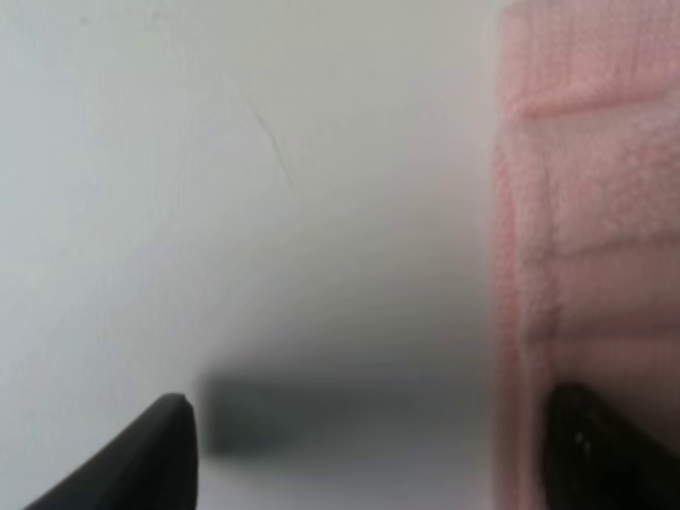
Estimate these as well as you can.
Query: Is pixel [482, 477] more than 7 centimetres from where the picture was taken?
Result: yes
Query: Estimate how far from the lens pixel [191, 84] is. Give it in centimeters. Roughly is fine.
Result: 11 centimetres
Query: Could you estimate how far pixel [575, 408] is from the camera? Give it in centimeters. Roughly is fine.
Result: 10 centimetres
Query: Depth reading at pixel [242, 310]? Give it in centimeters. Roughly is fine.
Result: 12 centimetres
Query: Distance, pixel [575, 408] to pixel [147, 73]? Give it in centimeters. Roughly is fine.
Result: 9 centimetres
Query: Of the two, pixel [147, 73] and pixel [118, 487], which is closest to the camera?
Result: pixel [118, 487]
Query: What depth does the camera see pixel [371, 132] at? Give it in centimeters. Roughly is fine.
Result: 11 centimetres
